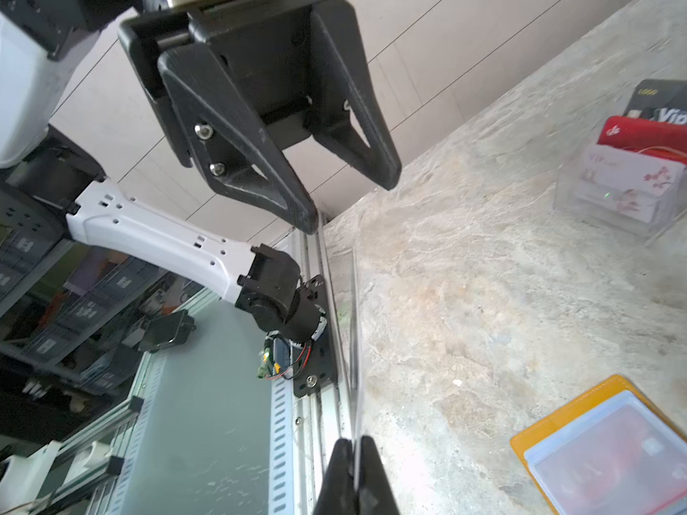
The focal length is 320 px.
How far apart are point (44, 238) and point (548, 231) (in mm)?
543

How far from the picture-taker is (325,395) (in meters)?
0.426

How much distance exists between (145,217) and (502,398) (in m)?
0.422

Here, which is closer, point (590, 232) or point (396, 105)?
point (590, 232)

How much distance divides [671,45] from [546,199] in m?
0.261

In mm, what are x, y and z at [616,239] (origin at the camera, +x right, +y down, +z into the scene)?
(280, -17, 329)

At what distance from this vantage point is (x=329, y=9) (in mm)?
149

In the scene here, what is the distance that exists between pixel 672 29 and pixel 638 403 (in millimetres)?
497

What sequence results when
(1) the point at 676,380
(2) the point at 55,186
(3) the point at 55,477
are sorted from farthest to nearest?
1. (3) the point at 55,477
2. (2) the point at 55,186
3. (1) the point at 676,380

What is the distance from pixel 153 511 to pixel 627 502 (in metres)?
0.592

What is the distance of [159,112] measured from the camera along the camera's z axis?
15.7cm

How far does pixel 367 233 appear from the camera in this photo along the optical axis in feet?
1.923

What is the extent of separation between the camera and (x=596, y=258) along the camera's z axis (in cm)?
33.0

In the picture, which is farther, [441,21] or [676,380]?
[441,21]

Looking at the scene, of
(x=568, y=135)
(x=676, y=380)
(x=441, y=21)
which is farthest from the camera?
(x=441, y=21)

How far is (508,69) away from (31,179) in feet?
2.435

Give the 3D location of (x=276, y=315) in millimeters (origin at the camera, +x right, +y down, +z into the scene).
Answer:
(-87, 71, 420)

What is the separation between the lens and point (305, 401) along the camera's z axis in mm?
436

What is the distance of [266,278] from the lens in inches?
16.24

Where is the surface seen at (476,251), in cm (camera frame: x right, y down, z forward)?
(17.5, -0.5, 42.3)

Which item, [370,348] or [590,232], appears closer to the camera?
[590,232]

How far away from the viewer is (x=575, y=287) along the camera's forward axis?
325 millimetres

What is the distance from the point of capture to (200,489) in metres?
0.454
